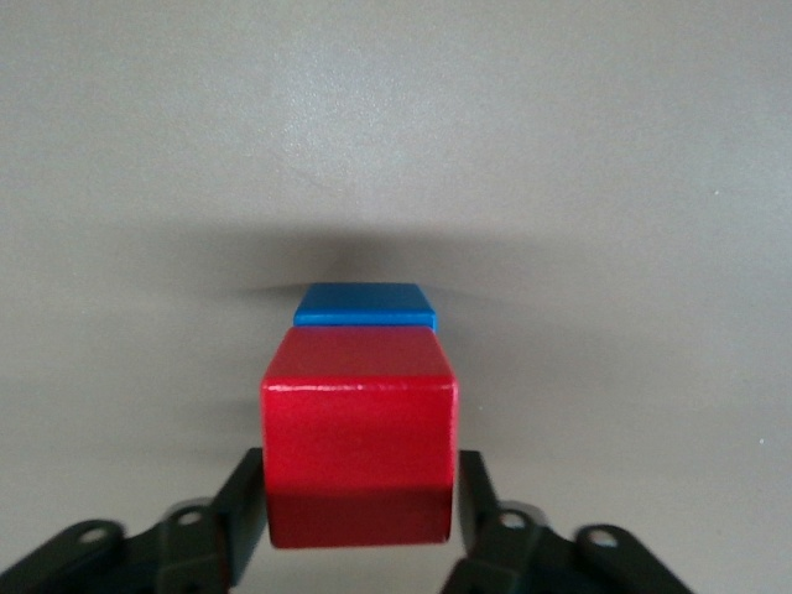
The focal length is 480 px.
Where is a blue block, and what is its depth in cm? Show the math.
Location: (365, 306)
Opposite edges: (301, 302), (431, 307)
Span in the image = √((431 - 301)² + (307 - 302)²) = 130 px
Physical span ≈ 4.8 cm
Distance = focal length × physical span / span in the image = 480 × 4.8 / 130 = 17.7 cm
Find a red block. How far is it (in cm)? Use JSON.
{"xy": [360, 433], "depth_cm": 12.2}
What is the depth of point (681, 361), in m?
0.23
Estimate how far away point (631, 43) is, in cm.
19.5
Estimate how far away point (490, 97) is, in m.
0.20
